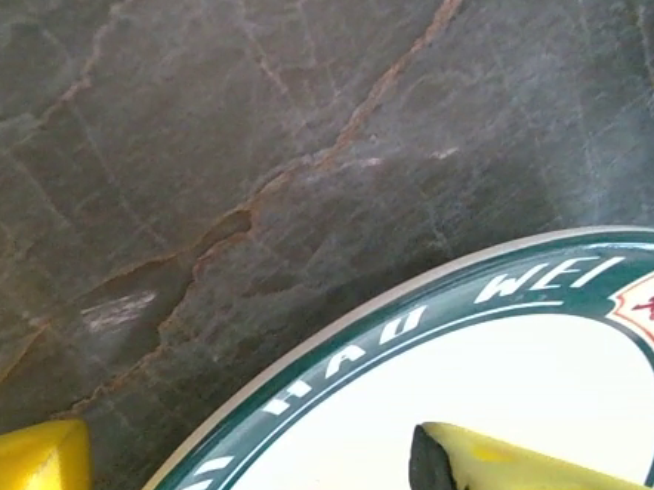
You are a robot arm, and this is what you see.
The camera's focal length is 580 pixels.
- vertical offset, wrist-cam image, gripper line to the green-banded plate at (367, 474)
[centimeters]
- Down 2.1 centimeters
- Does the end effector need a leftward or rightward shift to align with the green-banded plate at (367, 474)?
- Right
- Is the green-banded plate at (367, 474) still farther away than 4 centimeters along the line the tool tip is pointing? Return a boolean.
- False
